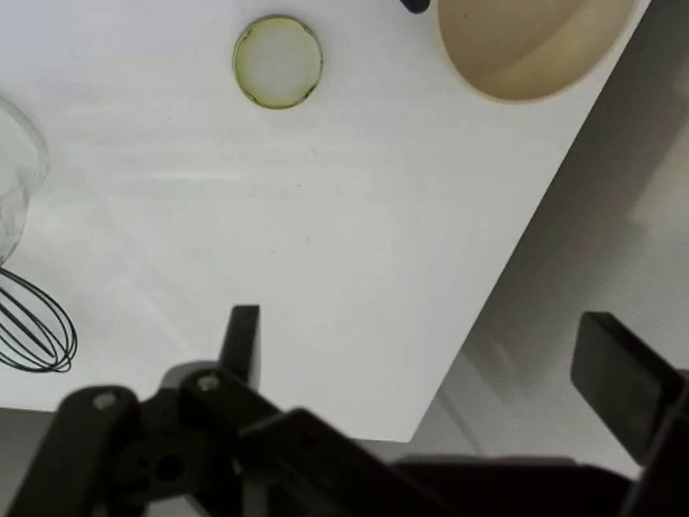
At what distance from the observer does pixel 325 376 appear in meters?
0.595

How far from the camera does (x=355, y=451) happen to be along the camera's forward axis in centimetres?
8.9

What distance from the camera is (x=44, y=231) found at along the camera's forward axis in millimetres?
442

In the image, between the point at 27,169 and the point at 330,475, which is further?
the point at 27,169

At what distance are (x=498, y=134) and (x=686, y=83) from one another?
11.51 inches

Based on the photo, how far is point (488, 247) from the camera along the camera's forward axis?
570mm

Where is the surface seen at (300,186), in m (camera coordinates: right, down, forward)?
(-0.037, -0.060, 0.484)

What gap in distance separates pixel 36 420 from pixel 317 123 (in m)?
0.833

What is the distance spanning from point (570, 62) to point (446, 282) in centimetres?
22.9

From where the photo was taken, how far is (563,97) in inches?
20.10

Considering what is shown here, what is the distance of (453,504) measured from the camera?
8.3cm

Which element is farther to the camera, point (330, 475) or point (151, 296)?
point (151, 296)

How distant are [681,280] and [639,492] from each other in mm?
649

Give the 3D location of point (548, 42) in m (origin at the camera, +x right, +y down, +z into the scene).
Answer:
(0.152, -0.162, 0.445)

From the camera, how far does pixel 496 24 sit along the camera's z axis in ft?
1.451

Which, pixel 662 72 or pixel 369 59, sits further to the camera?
pixel 662 72

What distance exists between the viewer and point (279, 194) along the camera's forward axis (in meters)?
0.482

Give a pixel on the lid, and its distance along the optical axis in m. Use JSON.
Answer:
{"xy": [277, 63], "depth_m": 0.431}
